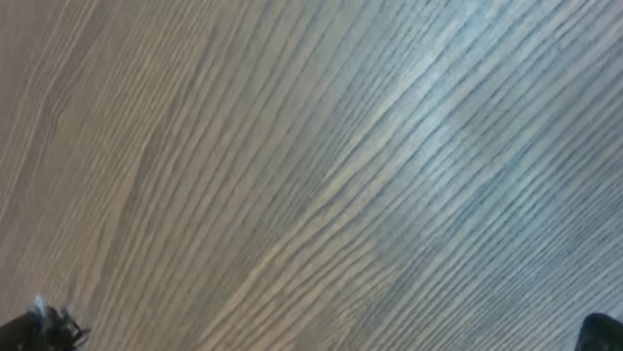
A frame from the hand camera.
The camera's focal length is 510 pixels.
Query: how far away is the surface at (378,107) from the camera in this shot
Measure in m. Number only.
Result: 0.290
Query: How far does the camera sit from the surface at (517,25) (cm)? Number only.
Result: 24.7
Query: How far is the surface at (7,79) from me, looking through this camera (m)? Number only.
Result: 0.432
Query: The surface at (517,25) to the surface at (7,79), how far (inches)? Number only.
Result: 15.9
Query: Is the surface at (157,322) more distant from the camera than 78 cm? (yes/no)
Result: no
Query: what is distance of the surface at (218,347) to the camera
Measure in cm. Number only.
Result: 38.8
